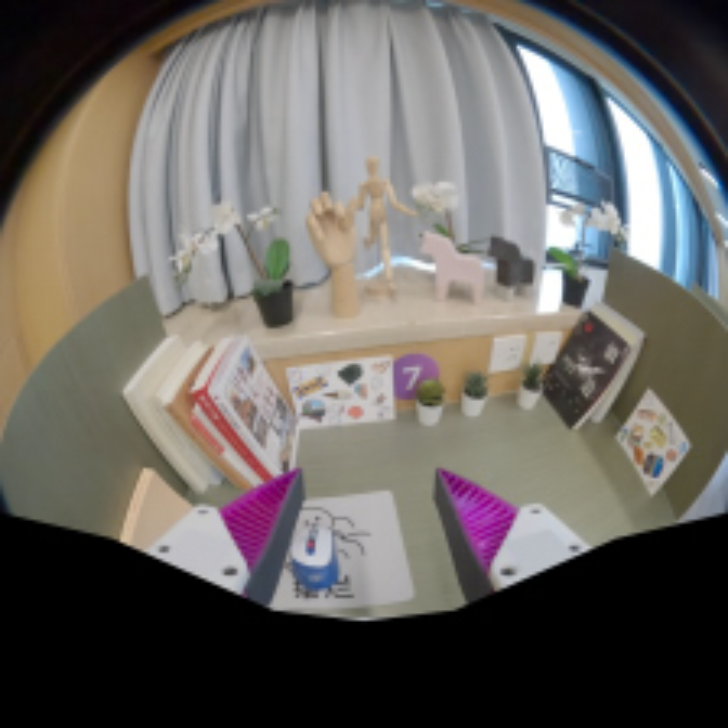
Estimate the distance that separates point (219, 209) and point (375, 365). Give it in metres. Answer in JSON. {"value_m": 0.413}
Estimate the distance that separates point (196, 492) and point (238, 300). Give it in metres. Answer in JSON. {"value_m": 0.536}
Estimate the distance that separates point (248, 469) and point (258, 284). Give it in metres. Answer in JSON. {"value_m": 0.348}
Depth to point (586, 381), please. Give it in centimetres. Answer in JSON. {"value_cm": 49.5}
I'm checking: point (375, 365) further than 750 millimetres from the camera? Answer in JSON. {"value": false}
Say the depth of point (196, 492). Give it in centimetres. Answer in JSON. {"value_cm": 45.9}
